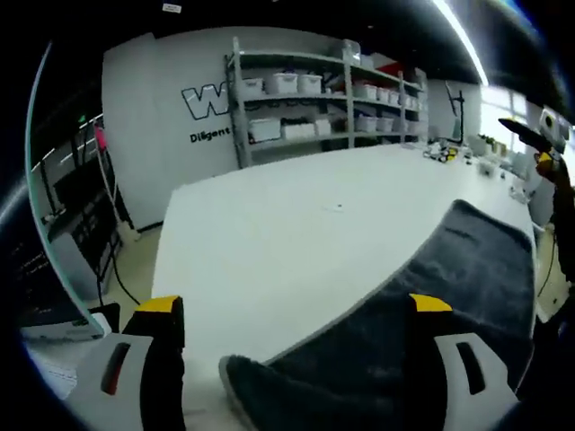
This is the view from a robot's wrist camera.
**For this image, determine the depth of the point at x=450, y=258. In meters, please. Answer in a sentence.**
The point at x=450, y=258 is at a depth of 0.267 meters.

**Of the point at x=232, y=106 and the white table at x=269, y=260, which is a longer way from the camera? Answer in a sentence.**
Of the point at x=232, y=106 and the white table at x=269, y=260, the camera is farther from the point at x=232, y=106.

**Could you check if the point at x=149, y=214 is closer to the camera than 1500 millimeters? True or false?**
false

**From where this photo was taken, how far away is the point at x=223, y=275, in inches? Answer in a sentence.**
The point at x=223, y=275 appears at a camera distance of 12.3 inches.

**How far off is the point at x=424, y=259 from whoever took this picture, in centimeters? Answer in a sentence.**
The point at x=424, y=259 appears at a camera distance of 28.5 centimeters.

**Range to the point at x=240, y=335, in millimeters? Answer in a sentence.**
Looking through the camera, the point at x=240, y=335 is about 209 millimeters away.

